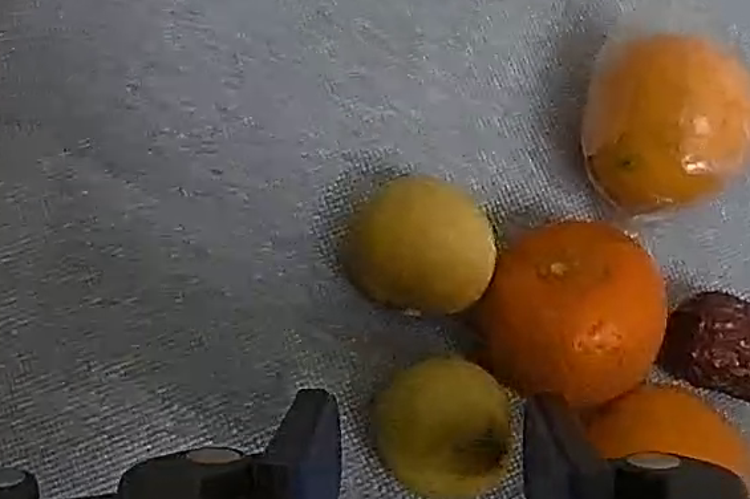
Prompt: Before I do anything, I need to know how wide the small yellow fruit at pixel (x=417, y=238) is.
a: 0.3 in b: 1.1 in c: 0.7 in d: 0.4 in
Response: b

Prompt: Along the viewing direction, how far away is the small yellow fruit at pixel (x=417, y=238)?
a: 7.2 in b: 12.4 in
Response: a

